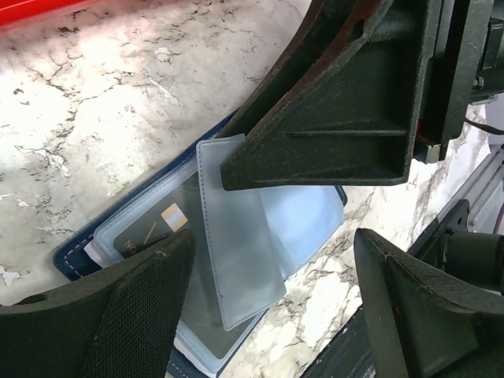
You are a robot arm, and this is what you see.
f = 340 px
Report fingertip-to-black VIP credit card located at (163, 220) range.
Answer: I'd put it at 49 millimeters.
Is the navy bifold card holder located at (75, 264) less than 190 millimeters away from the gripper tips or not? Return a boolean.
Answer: True
